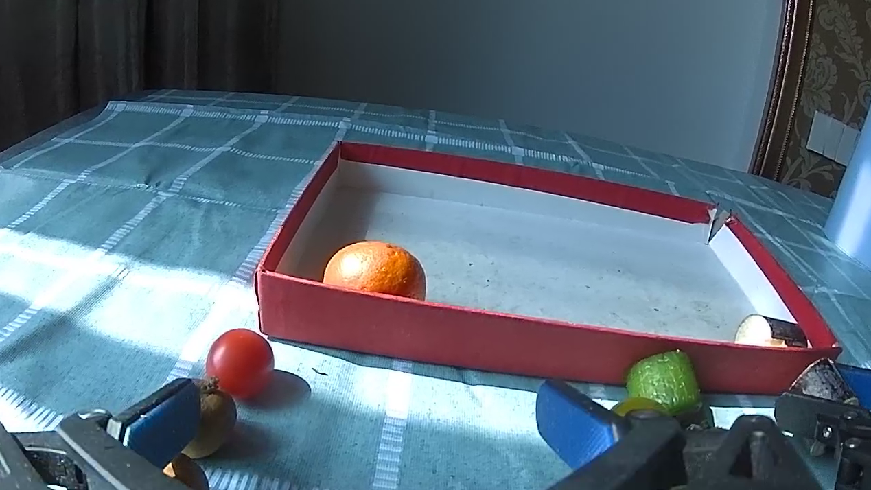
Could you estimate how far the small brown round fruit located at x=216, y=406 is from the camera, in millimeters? 157
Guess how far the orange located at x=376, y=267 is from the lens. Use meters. 0.208
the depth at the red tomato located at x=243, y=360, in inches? 7.2
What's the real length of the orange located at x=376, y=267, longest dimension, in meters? 0.040
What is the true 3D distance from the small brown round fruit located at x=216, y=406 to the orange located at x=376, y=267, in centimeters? 8.6
